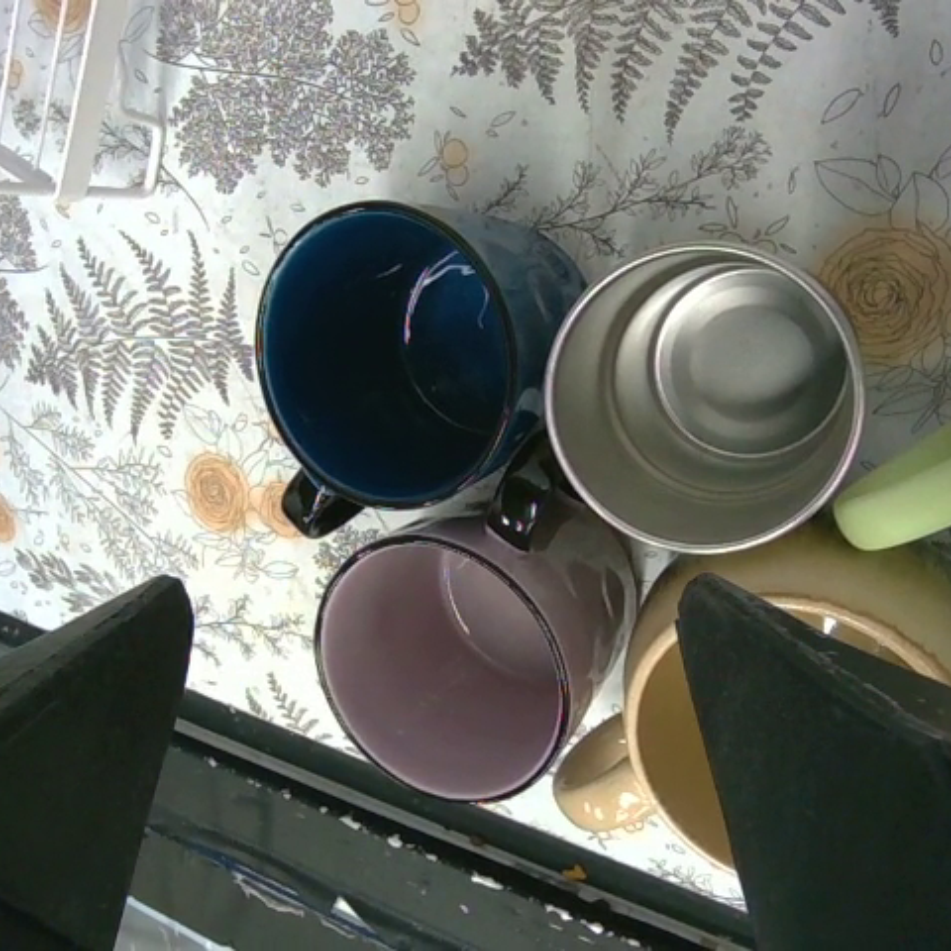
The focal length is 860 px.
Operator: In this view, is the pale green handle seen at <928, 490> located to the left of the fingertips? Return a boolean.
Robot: false
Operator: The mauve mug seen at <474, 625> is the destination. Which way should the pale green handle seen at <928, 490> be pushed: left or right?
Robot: left
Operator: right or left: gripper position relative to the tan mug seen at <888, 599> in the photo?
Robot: left
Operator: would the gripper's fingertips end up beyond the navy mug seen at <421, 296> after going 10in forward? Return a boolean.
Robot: true
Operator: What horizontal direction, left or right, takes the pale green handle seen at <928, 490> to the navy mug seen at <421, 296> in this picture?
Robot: left
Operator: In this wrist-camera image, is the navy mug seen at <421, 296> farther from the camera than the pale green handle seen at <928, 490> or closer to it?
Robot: farther
